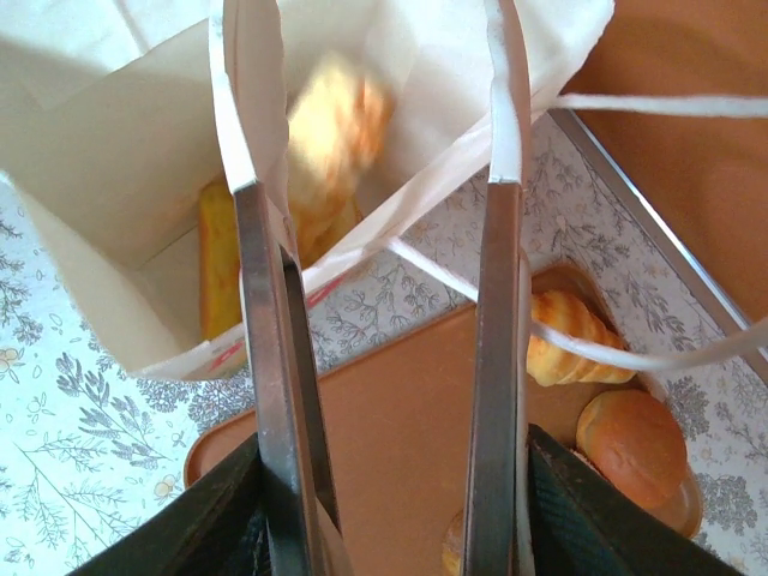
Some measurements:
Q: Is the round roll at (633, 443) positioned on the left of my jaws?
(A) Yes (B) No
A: (B) No
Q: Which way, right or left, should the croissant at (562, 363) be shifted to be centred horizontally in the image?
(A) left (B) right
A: (A) left
